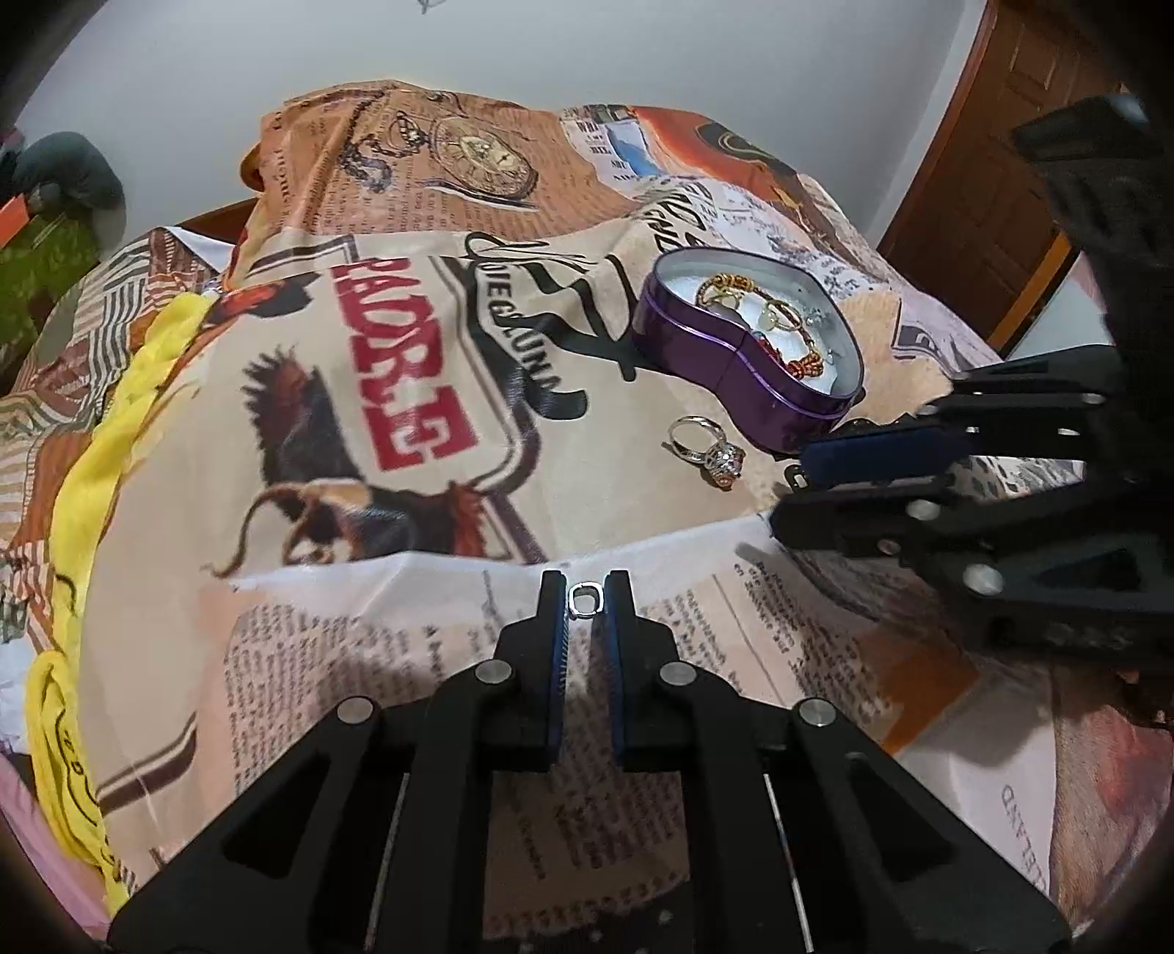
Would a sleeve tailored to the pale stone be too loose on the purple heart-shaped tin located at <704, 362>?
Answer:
no
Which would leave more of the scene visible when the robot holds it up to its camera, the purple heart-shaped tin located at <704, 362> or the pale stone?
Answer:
the pale stone
